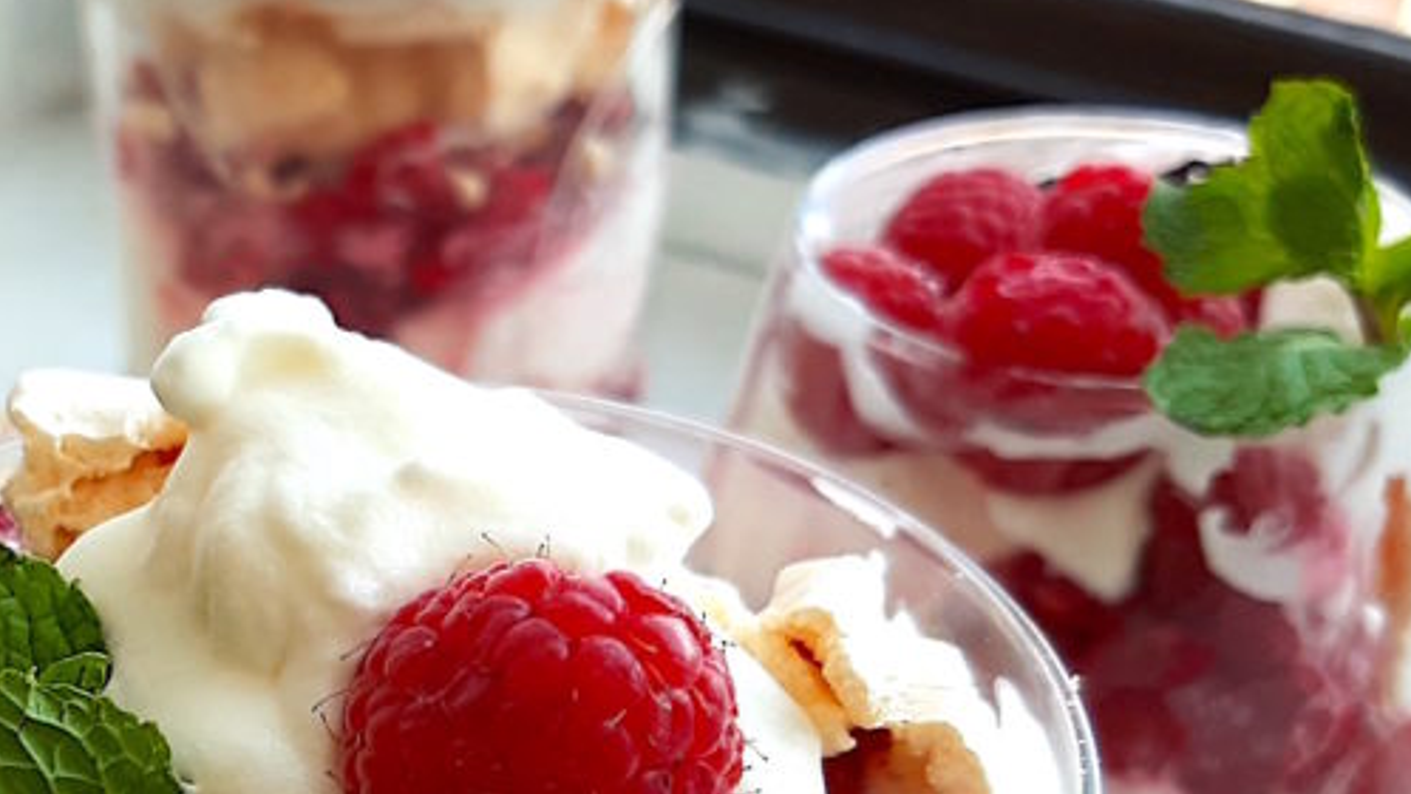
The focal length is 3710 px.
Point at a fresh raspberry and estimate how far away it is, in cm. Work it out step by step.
Location: (539, 750)
Endpoints: (344, 789), (735, 710)
Size in pixels = √((735 − 344)² + (789 − 710)²) = 399 px
True size ≈ 2.5 cm
Depth = focal length × true size ÷ size in pixels = 3710 × 2.5 ÷ 399 = 23.2 cm
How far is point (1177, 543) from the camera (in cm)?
29.8
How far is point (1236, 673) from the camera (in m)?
0.299
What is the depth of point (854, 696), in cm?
25.1
